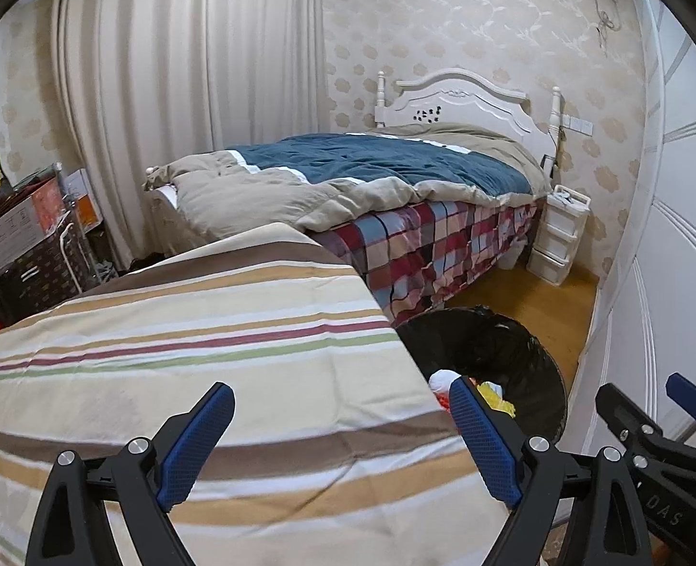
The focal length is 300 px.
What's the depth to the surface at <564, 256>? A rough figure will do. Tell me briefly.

The depth is 5 ft.

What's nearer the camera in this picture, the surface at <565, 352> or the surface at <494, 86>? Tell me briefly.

The closer one is the surface at <565, 352>.

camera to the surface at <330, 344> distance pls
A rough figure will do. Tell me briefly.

It's 1 ft away.

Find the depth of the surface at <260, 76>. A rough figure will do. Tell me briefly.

I'd estimate 6 ft.

